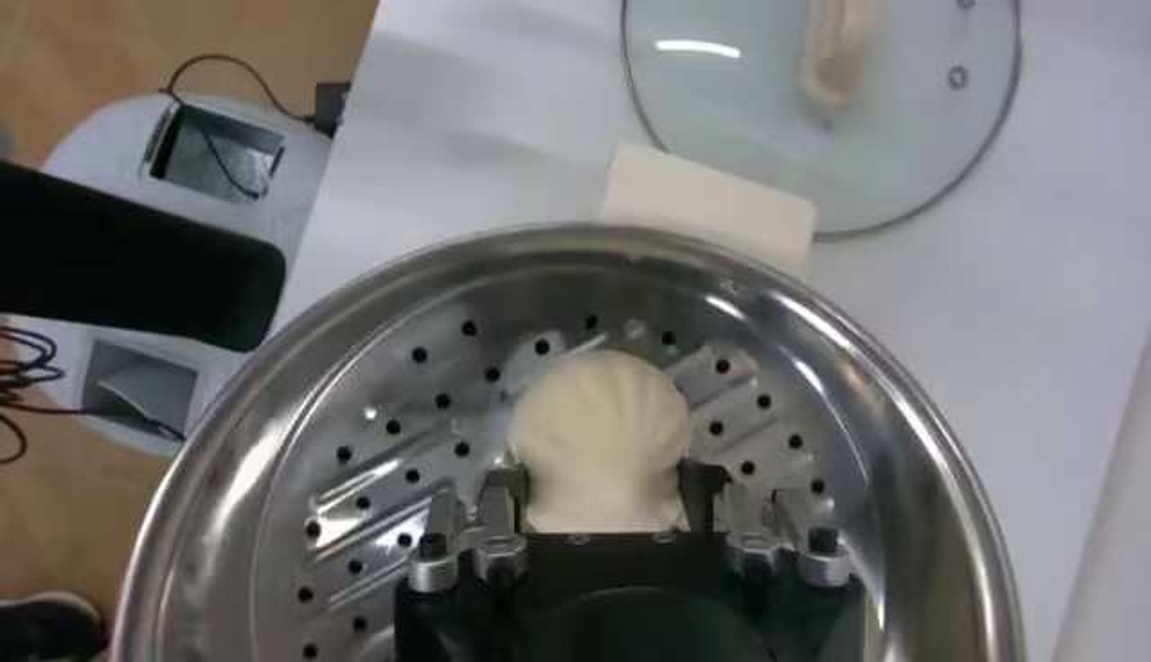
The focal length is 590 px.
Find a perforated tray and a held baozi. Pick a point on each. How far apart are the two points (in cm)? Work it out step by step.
Perforated tray: pixel (396, 468), depth: about 25.8 cm
Held baozi: pixel (599, 438), depth: about 21.9 cm
Difference across the image: about 9.0 cm
Depth difference = 25.8 - 21.9 = 3.9 cm
Total distance = sqrt(difference across the image^2 + depth difference^2) = sqrt(9.0^2 + 3.9^2) = 9.8 cm
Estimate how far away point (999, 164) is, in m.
0.413
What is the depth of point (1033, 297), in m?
0.414
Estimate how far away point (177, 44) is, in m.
1.119
